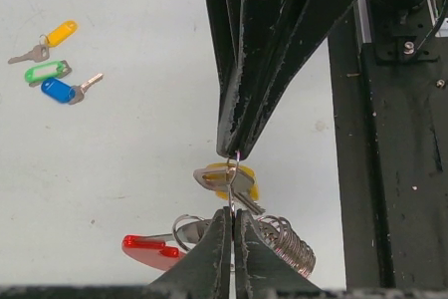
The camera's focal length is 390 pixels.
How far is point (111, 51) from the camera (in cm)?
48.8
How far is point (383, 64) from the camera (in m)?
0.444
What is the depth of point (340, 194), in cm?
39.3
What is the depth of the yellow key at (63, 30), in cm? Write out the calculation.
Actual size: about 4.5 cm
Opposite edges: (48, 43), (74, 22)
Apparent size = sqrt((74 - 48)^2 + (43 - 22)^2) = 33 px
Distance from the camera = focal length * actual size / apparent size = 390 * 4.5 / 33 = 53.2 cm
